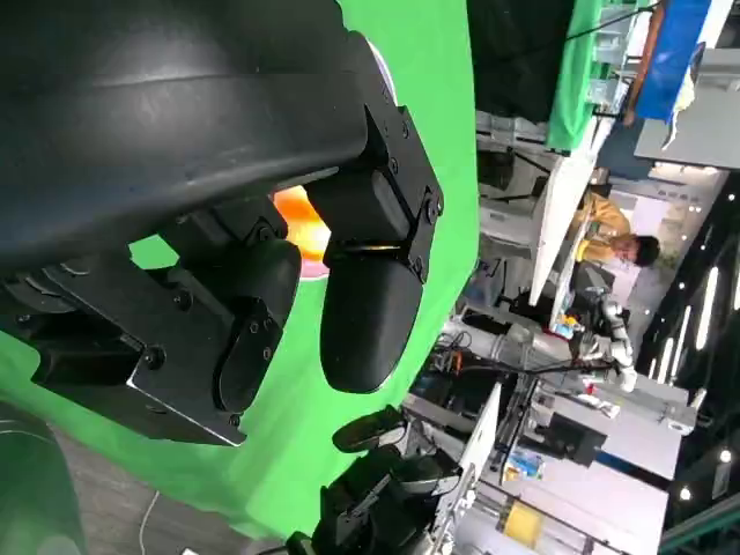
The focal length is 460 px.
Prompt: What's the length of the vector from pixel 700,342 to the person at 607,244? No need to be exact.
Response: 6ft

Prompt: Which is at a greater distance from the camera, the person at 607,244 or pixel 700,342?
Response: pixel 700,342

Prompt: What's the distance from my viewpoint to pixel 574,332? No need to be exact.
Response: 10ft

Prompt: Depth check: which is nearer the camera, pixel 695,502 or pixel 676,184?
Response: pixel 695,502

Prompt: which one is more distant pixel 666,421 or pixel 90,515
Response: pixel 666,421

